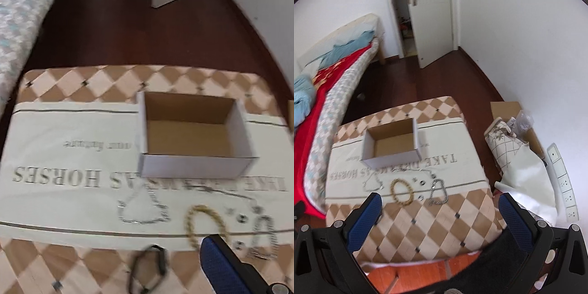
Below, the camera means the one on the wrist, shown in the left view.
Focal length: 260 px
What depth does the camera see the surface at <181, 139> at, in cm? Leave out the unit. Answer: 45.7
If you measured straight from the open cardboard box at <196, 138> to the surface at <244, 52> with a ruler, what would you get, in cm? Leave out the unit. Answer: 126.8
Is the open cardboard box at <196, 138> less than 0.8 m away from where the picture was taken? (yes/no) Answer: Yes
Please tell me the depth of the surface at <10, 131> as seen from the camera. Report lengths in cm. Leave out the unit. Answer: 42.6
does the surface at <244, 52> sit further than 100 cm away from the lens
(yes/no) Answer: Yes
